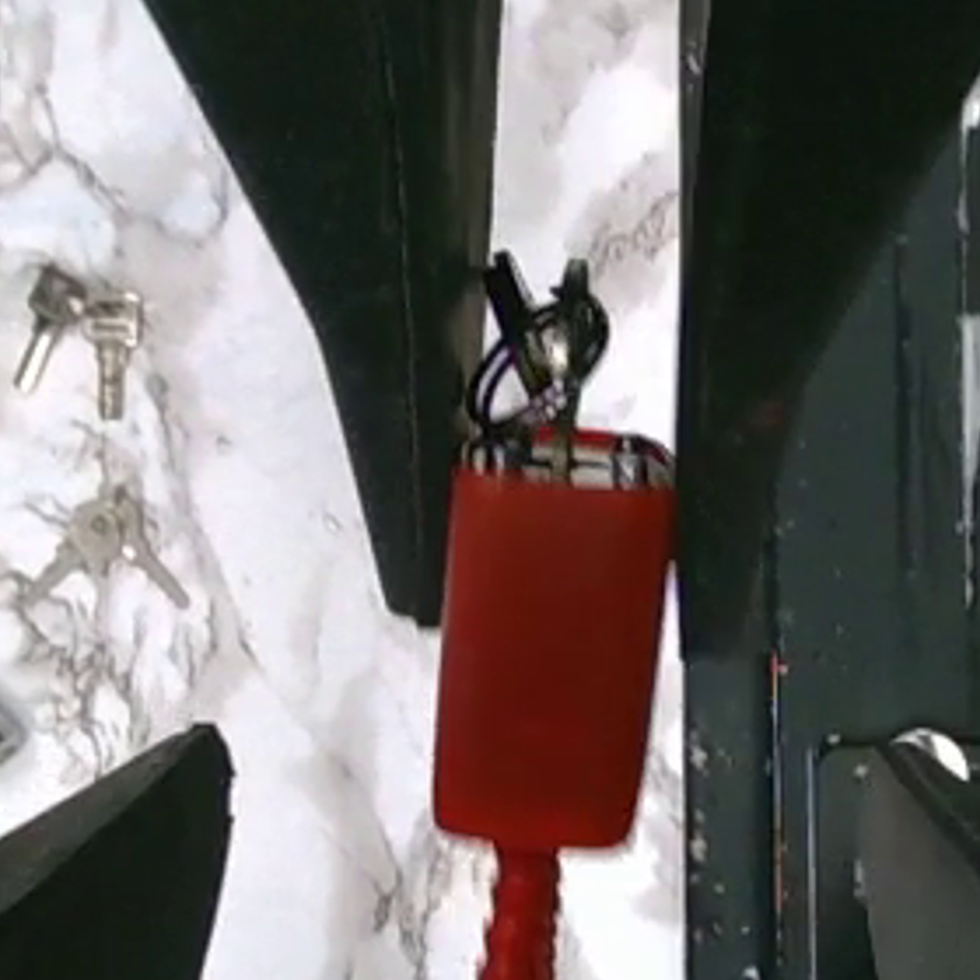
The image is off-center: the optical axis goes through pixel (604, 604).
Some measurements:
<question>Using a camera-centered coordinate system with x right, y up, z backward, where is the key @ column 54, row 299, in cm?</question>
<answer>[-18.0, 10.0, -44.6]</answer>
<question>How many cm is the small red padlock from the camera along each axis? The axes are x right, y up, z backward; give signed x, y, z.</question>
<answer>[-0.3, 0.5, -10.4]</answer>
